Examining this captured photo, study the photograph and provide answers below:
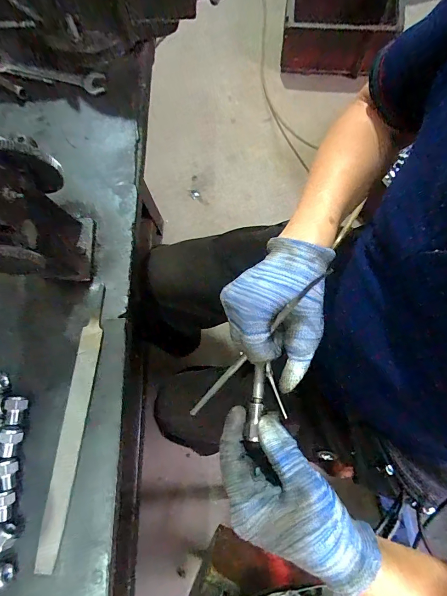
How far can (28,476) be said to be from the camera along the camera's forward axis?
361 mm

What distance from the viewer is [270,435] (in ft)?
0.819

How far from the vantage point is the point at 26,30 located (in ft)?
1.617

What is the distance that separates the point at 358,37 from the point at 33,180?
1252 millimetres

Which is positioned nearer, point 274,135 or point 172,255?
point 172,255

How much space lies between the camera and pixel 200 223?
3.557 feet

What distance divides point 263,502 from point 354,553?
6.7 centimetres

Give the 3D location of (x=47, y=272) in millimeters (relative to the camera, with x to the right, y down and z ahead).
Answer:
(-206, -30, 397)

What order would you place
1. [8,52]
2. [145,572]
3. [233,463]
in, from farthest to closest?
[145,572]
[8,52]
[233,463]

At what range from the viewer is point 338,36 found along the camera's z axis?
1141mm

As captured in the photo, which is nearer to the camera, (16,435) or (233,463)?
(233,463)

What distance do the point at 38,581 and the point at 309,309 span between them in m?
0.381

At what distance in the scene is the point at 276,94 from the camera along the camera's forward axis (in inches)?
46.97

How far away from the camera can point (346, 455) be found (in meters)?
0.482

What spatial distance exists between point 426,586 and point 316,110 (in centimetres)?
125.0

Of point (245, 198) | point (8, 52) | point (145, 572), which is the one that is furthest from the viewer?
point (245, 198)

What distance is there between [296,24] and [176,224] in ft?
2.462

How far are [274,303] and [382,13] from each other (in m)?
1.579

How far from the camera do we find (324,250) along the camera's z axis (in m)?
0.283

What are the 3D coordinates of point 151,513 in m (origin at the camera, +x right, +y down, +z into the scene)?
(-0.185, 0.557, 0.866)

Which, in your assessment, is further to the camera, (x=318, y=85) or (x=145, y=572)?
(x=318, y=85)

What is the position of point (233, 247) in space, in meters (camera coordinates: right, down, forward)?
(0.015, -0.080, 0.543)

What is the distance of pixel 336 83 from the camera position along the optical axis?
1.201m
